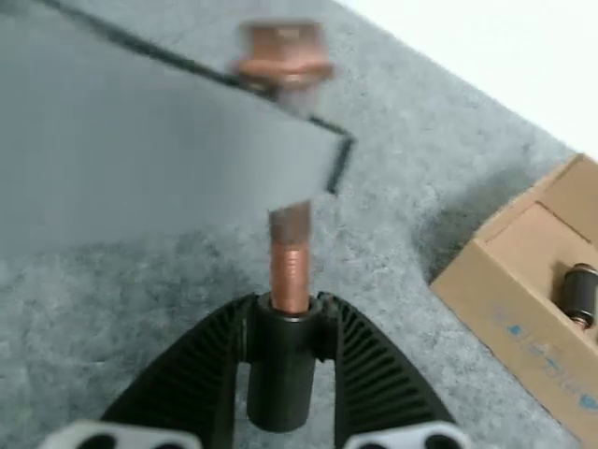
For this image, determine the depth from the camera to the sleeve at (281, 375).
0.111 meters
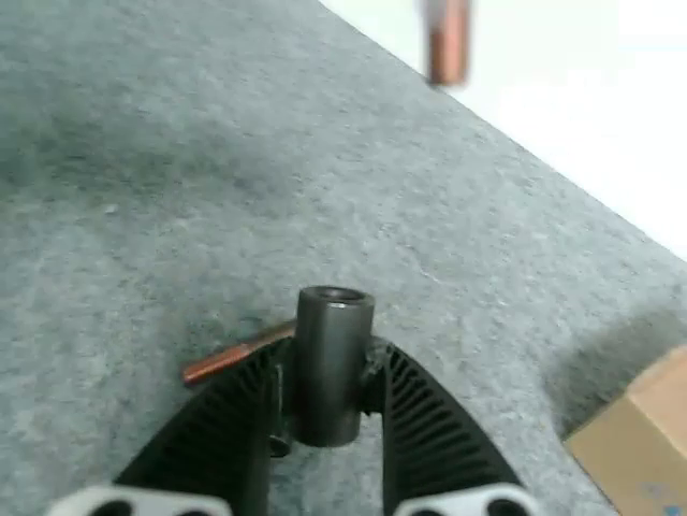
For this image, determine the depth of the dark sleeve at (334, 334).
0.112 meters
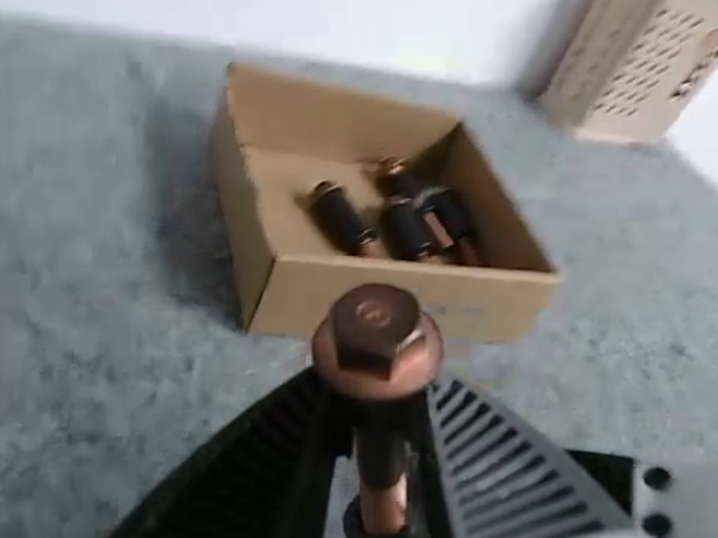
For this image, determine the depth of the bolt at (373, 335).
0.096 meters
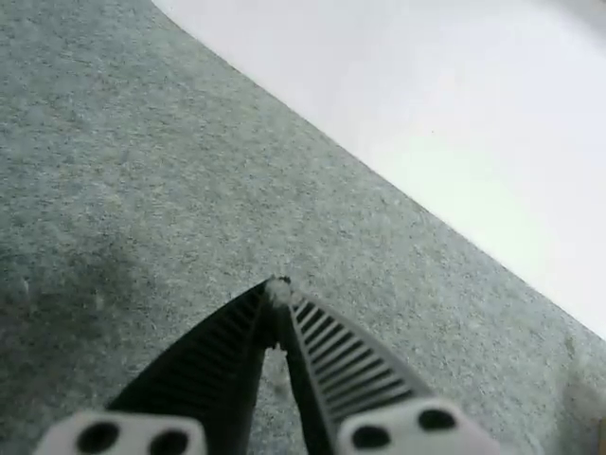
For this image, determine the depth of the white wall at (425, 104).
0.421 meters
